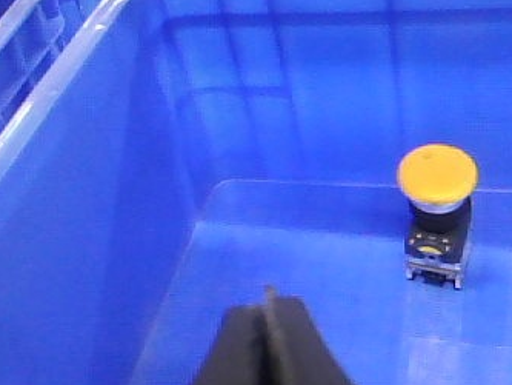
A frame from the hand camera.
true width of the orange-yellow domed button at pixel [437, 173] ... 36 mm
